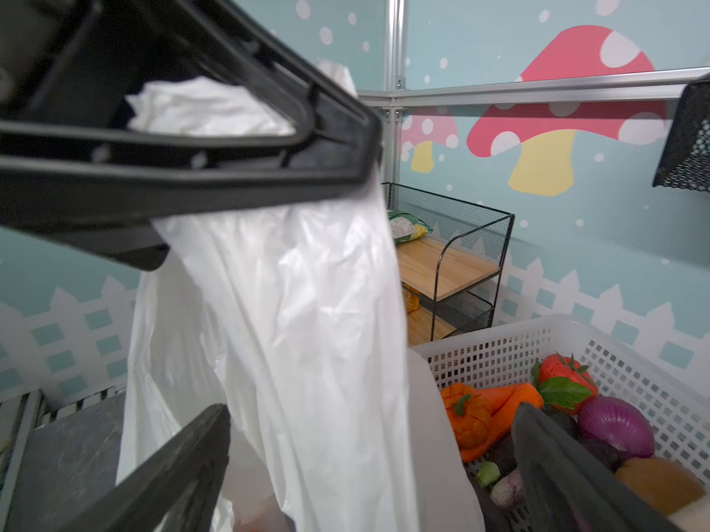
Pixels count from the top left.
1. Estimate the distance between the camera and the surface at (700, 385). Answer in centimetres. Just the number.
39.8
2. How far back from the lens is the surface at (604, 393)? Answer in centimetres. Just the number.
41.1
3. Range to the surface at (491, 342)? Answer in centimetres. Just the number.
43.3
4. camera to the surface at (190, 22) distance pls
Answer in centimetres. Just the number.
6.2
